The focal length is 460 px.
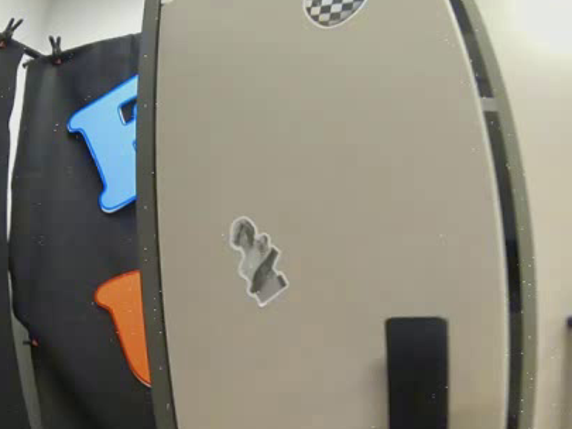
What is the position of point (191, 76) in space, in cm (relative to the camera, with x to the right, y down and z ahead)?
(-7.9, -13.7, 36.7)

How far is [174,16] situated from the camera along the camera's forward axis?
401 millimetres

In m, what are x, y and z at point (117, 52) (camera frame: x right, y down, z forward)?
(-0.477, -0.559, 1.191)

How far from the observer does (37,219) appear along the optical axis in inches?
41.60

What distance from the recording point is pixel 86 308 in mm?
1004

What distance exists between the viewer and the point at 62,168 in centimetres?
109.6

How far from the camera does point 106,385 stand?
3.145 ft

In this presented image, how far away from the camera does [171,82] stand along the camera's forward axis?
0.381 meters

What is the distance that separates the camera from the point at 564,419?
0.656ft

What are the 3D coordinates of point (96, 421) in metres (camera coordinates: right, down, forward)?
(-0.477, 0.564, 0.939)

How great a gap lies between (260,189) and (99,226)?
0.872 m

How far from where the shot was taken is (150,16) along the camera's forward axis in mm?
424

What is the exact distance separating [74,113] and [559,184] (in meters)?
1.229

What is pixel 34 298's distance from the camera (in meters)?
1.006
